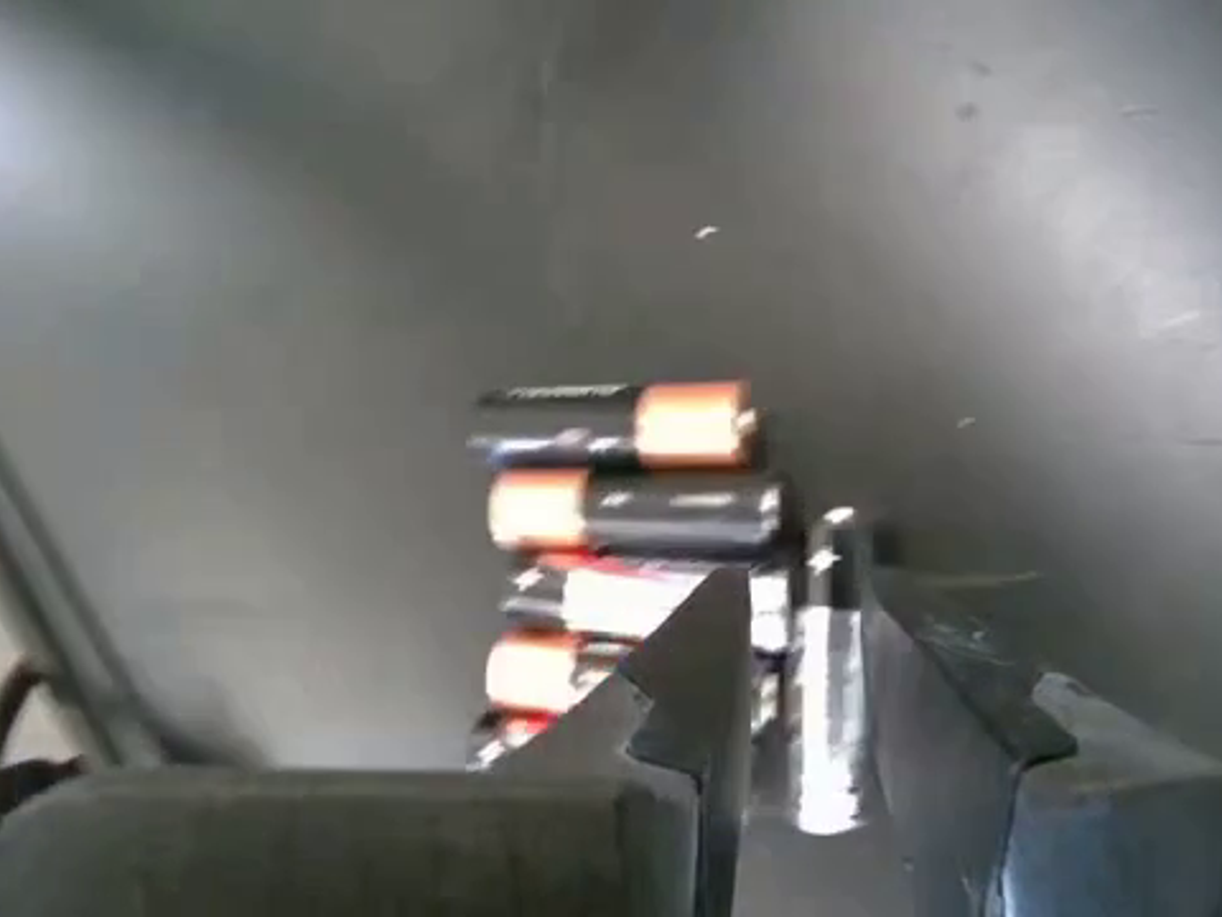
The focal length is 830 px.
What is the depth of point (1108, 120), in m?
0.130
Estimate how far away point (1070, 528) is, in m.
0.131
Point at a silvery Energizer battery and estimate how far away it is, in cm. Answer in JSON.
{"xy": [826, 661], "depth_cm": 12.9}
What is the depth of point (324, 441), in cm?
17.0
